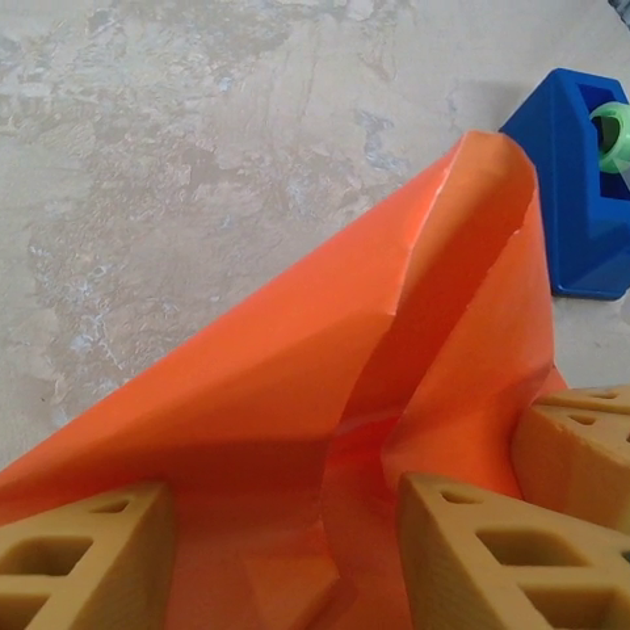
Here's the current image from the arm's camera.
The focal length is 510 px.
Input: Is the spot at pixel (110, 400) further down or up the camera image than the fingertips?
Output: In the camera image, the spot at pixel (110, 400) appears further up.
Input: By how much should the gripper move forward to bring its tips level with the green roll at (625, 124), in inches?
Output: 11.1 in along the approach axis.
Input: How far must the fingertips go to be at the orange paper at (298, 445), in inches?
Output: 0.6 in.
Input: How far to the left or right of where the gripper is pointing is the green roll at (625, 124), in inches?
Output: Probably 8.8 in right.
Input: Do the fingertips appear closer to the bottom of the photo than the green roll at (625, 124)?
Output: Yes.
